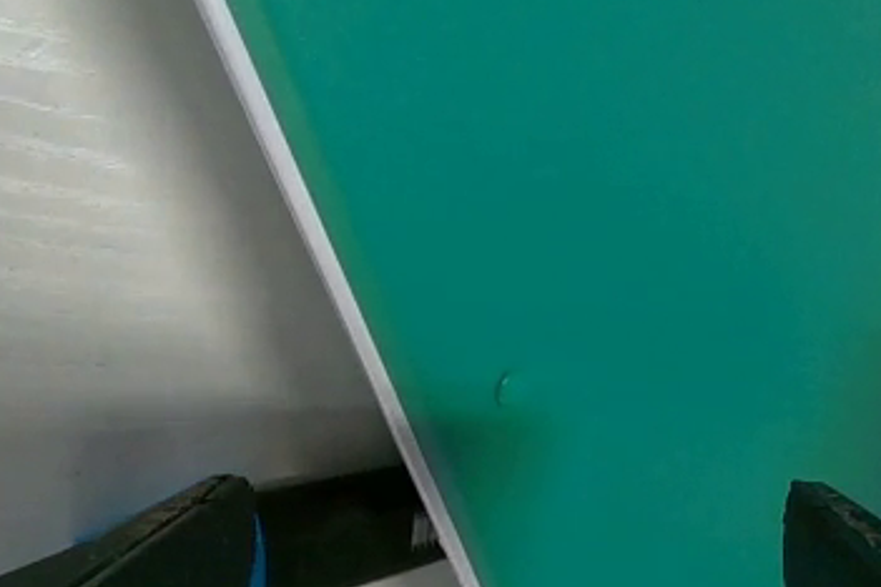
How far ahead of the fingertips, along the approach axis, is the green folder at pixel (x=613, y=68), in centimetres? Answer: It's 9.1 cm.
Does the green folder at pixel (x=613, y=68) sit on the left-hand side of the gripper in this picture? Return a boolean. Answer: False
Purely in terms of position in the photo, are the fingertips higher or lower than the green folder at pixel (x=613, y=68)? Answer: In the photo, the fingertips appear lower than the green folder at pixel (x=613, y=68).
